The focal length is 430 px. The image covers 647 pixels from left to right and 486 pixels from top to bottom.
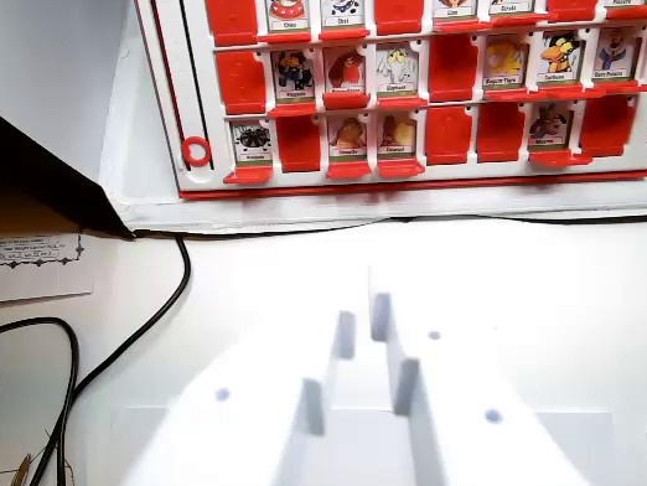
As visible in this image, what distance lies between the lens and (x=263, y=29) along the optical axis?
25.0cm

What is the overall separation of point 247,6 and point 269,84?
4.4 centimetres

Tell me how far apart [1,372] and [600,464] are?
37.5 centimetres

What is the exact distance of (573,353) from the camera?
0.882 ft

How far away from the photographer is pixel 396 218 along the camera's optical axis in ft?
1.000

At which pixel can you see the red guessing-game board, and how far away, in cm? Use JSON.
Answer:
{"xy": [419, 177], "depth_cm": 28.7}

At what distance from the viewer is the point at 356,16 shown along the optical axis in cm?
25.0

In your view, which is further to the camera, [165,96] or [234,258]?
[234,258]

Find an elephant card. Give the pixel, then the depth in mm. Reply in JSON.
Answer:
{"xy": [396, 71], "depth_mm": 264}

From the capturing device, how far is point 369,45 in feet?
0.831

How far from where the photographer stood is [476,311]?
0.280 m

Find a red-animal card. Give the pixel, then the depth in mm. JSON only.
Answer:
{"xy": [345, 75], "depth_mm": 266}

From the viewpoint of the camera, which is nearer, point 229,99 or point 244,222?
point 229,99

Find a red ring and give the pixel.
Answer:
(195, 151)

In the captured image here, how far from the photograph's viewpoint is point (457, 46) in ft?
0.823

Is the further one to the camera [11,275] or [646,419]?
[11,275]

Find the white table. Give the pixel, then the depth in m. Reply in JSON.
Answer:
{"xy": [567, 295], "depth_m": 0.280}

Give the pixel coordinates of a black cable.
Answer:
(133, 334)

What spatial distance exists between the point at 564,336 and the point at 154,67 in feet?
0.999

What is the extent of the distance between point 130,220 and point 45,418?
13.8cm

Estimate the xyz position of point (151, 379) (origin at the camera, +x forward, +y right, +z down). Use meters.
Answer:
(0.281, -0.111, 0.089)

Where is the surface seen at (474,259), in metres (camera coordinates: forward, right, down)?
(0.291, 0.102, 0.011)

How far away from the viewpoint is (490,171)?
0.283 m
